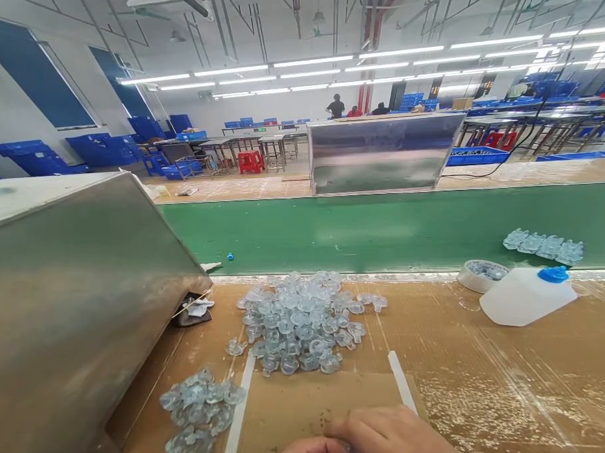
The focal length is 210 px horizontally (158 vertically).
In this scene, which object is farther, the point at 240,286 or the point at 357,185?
the point at 357,185

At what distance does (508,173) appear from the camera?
1096 mm

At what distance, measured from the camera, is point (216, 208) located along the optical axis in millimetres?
1042

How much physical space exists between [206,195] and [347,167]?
30.34 inches

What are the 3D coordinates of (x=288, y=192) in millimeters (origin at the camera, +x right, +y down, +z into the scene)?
(-73, -234, 1086)

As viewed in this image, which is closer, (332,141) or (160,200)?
(332,141)

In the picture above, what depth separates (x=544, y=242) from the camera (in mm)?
602

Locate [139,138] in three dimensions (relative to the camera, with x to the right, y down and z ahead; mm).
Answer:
(-5464, -3894, 6668)

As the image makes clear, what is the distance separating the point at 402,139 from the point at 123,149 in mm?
8314

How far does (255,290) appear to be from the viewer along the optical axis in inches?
19.16

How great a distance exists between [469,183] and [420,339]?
113.9 centimetres

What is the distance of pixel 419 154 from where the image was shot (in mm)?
900

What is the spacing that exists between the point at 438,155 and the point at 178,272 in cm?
110.1

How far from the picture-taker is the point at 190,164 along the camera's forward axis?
3916mm

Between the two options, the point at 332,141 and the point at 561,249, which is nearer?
the point at 561,249

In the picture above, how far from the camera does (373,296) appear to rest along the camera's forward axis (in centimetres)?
45.5

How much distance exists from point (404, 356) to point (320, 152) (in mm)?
877

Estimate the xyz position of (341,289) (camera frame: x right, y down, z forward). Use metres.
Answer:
(0.090, 0.195, 0.499)

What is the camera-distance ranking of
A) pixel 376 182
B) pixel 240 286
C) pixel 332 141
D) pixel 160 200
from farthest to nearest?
pixel 160 200
pixel 376 182
pixel 332 141
pixel 240 286

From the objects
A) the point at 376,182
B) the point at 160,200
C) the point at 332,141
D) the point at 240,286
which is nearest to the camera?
the point at 240,286

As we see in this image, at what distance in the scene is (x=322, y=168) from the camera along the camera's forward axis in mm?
950

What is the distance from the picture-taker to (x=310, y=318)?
1.320ft

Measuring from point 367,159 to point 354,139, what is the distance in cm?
13.5
